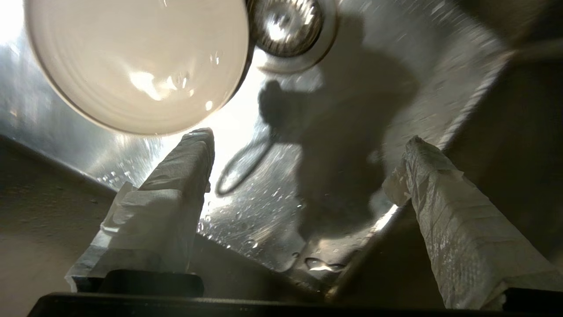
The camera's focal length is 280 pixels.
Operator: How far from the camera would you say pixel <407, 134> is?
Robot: Approximately 36.3 centimeters.
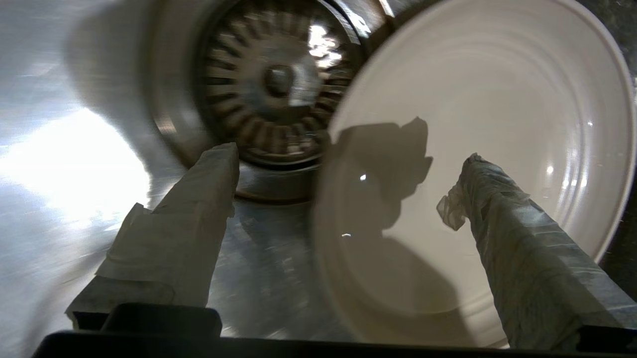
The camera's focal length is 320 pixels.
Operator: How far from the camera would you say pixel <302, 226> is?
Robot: Approximately 20.8 centimeters.
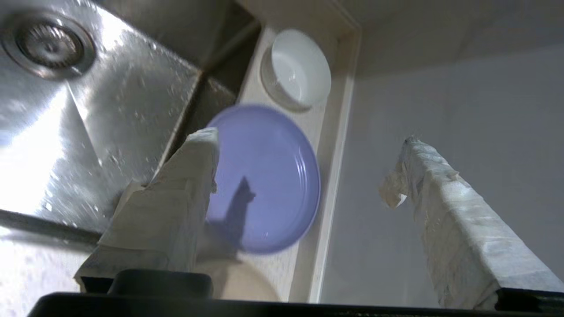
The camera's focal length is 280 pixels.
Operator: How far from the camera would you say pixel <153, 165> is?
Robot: Approximately 52.0 centimeters.
